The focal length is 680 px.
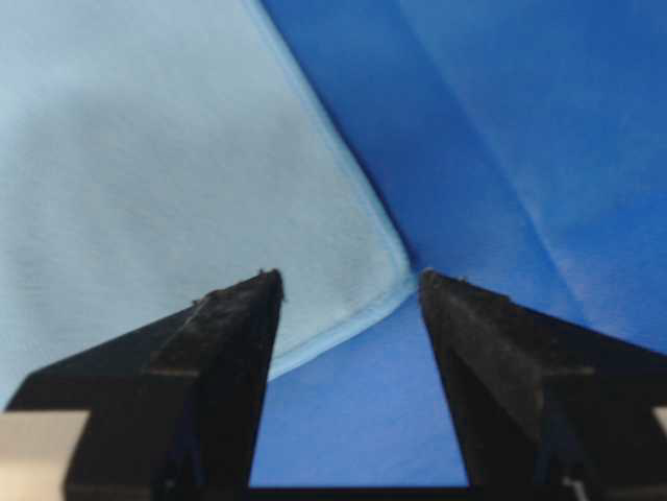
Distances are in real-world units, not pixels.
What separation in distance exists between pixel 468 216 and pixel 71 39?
14.9 cm

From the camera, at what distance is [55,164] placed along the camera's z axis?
0.23 m

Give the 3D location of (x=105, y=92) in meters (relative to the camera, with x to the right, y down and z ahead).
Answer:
(-0.076, -0.057, 0.230)

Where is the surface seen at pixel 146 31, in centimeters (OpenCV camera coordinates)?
(-6.3, -7.8, 23.3)

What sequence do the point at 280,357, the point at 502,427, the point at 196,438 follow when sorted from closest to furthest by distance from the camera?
1. the point at 196,438
2. the point at 502,427
3. the point at 280,357

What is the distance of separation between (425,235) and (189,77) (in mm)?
97

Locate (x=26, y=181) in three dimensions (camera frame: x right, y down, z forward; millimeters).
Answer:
(-100, -26, 224)

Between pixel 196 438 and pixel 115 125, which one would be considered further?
pixel 115 125

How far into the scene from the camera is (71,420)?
0.08 metres

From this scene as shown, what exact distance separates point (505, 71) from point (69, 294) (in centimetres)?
16.8

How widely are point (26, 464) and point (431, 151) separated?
181 millimetres

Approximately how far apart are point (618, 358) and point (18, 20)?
0.728 feet

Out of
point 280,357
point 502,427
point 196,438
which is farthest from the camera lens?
point 280,357

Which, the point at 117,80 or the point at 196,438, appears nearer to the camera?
the point at 196,438

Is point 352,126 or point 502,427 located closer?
point 502,427

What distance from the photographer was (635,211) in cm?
23.3

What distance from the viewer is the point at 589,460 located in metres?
0.08

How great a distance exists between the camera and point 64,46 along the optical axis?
0.23 metres

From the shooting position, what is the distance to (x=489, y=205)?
231mm

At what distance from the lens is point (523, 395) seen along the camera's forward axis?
0.09 m

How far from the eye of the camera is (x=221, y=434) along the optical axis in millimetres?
119

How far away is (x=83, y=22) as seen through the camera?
232 millimetres

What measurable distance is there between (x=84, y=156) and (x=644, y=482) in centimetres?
20.0
